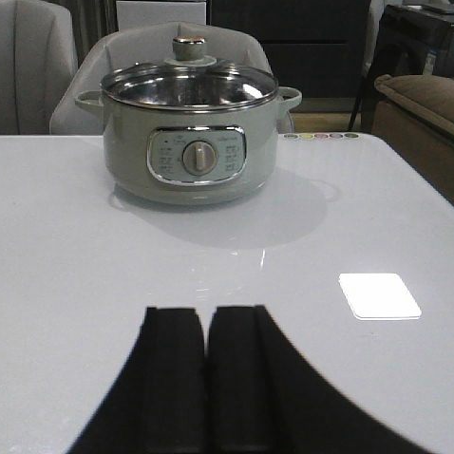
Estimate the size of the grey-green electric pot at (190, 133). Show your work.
Actual size ~ 25.5 cm
Opposite edges: (101, 82), (272, 169)
Size in the image = sqrt((272 - 101)**2 + (169 - 82)**2) = 192 px
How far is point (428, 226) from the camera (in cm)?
59.1
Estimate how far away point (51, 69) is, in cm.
133.0
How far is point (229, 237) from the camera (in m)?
0.557
